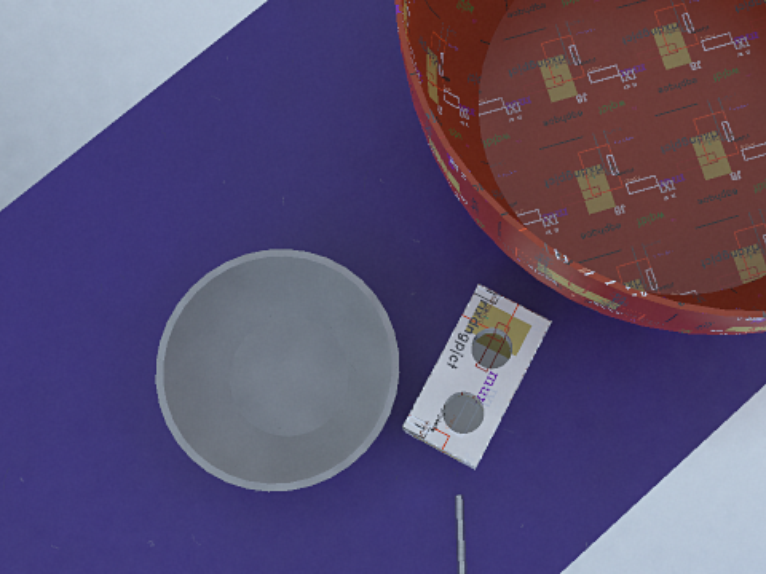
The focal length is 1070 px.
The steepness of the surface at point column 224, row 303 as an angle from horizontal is 57 deg.
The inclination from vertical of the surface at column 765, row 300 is 25 deg.
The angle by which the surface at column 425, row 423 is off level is 0 deg.
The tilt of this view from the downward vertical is 12 deg.
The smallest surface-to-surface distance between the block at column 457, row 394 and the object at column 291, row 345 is 0.7 centimetres.
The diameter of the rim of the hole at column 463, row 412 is 1.7 centimetres.
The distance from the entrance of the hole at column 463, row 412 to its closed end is 1.7 centimetres.
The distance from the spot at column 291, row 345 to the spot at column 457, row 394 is 7.9 centimetres.
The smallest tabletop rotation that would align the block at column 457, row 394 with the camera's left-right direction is 61 deg.
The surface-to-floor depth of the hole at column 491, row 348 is 1.7 centimetres.
